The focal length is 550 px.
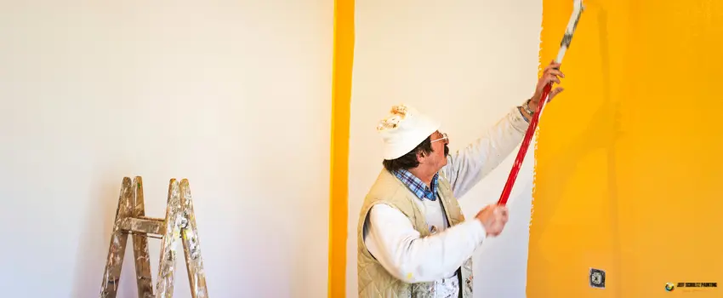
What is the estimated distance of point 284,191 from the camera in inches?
94.3

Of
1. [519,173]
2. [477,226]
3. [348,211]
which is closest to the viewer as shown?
[477,226]

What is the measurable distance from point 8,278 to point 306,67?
4.76 ft

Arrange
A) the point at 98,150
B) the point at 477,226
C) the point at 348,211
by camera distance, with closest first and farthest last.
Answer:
1. the point at 477,226
2. the point at 98,150
3. the point at 348,211

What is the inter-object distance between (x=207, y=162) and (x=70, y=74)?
579mm

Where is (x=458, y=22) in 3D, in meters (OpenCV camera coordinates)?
(0.40, -0.52, 2.25)

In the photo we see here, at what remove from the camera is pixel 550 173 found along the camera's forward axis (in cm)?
196

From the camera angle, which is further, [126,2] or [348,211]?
[348,211]

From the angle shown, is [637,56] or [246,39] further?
[246,39]

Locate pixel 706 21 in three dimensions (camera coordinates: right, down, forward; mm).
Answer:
(1015, -374, 1620)

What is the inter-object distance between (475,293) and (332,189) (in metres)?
0.86

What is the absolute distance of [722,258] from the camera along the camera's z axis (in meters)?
1.57

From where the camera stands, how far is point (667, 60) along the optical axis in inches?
66.5

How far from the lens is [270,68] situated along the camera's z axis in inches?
91.2

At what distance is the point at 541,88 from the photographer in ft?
5.68

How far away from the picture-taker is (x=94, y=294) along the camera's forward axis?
1.67m

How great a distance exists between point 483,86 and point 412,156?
69cm

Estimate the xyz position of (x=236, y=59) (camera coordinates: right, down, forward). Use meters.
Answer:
(-0.49, -0.35, 2.14)

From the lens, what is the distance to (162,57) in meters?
1.85

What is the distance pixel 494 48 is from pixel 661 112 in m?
0.66

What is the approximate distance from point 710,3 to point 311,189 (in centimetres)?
168

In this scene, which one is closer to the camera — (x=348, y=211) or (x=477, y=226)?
(x=477, y=226)

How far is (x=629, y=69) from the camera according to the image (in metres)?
1.77
